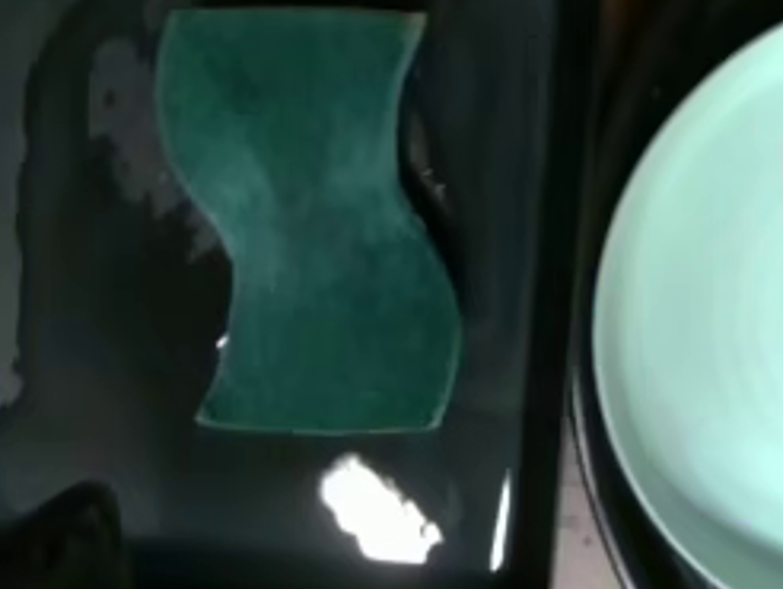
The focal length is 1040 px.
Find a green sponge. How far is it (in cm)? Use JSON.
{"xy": [281, 78], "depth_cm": 26.7}
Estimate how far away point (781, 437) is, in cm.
30.5
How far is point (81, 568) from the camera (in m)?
0.088
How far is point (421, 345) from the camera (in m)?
0.277
